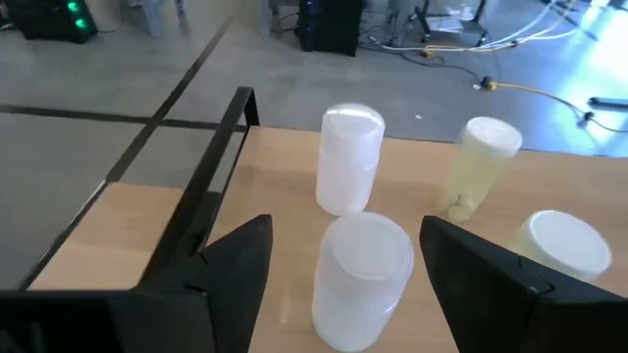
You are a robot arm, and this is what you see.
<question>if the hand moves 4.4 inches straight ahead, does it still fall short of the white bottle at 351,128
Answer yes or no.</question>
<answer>no</answer>
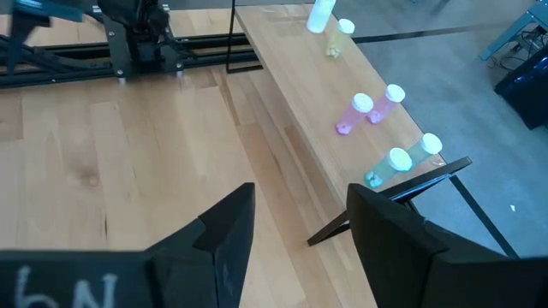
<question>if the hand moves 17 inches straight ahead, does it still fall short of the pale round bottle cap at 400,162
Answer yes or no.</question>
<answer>no</answer>
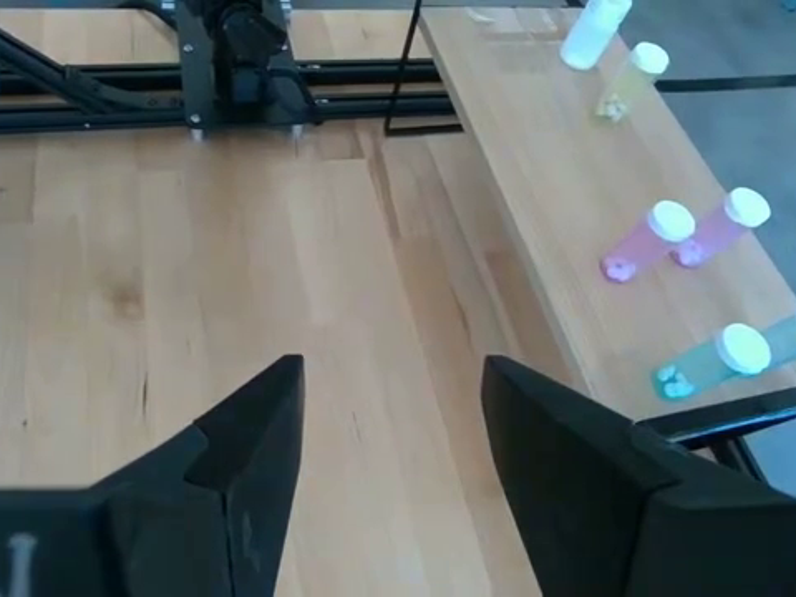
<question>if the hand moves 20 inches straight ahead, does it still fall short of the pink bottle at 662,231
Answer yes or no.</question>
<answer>no</answer>
